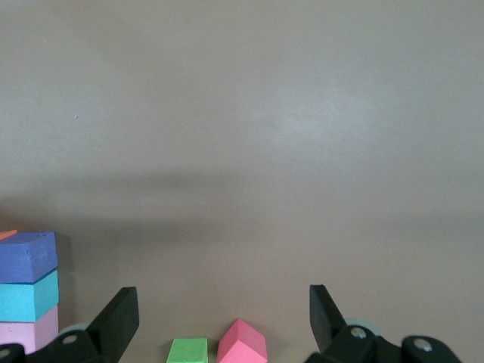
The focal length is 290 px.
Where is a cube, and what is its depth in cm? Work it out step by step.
Pixel: (243, 344)
Endpoints: (220, 341), (265, 341)
Apparent size = 265 - 220 = 45 px
True size ≈ 7.6 cm
Distance = focal length × true size / apparent size = 290 × 7.6 / 45 = 49.0 cm
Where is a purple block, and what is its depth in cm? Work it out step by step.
Pixel: (27, 252)
Endpoints: (27, 232), (29, 282)
Apparent size = √((29 - 27)² + (282 - 232)²) = 50 px
True size ≈ 8.1 cm
Distance = focal length × true size / apparent size = 290 × 8.1 / 50 = 47.0 cm
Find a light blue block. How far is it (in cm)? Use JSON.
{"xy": [24, 302], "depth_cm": 44.4}
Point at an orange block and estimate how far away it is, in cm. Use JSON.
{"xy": [4, 234], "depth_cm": 47.1}
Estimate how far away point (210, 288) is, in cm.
50.3
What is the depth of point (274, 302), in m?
0.506
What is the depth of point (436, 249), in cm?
49.3
